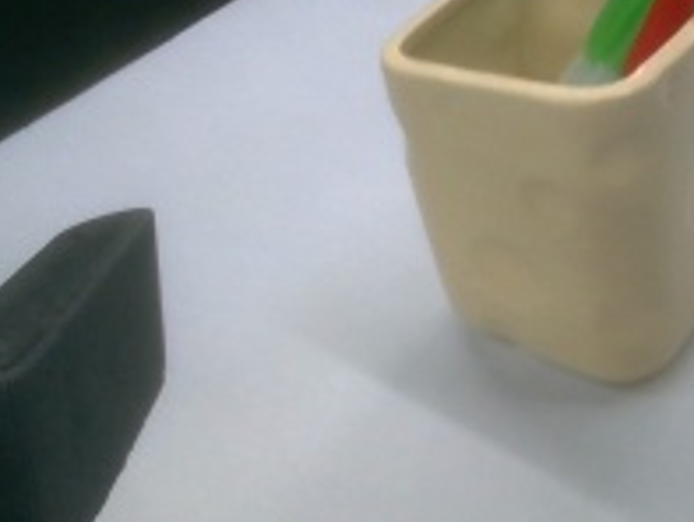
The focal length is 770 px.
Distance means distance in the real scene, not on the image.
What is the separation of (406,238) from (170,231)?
12.4 centimetres

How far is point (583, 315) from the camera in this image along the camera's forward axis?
0.223 metres

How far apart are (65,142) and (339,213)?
0.744ft

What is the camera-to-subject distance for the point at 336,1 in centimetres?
54.7

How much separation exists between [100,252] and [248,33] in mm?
491

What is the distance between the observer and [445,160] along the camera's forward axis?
0.217 meters

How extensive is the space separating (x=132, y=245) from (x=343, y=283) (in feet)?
0.772

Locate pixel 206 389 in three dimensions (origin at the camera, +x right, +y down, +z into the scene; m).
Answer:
(-0.053, 0.048, 0.296)

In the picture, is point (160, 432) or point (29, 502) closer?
point (29, 502)

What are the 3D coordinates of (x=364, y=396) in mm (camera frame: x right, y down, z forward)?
(6, 47, 272)

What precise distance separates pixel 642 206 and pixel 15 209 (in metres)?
0.361

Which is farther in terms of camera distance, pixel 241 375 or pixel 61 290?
pixel 241 375

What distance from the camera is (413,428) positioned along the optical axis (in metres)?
0.258

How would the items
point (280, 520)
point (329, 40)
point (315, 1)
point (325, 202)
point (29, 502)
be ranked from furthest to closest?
point (315, 1), point (329, 40), point (325, 202), point (280, 520), point (29, 502)

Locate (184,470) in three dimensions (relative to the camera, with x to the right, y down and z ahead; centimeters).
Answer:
(-5.5, 7.1, 27.0)

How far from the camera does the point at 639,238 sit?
0.655ft

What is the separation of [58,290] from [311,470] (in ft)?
0.630

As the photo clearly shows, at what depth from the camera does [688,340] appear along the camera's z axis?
0.827ft

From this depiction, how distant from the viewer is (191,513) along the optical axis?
0.257 meters

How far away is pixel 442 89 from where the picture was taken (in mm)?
198

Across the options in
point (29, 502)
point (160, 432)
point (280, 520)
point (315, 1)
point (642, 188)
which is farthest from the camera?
point (315, 1)

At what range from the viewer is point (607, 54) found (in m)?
0.208

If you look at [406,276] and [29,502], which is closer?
[29,502]
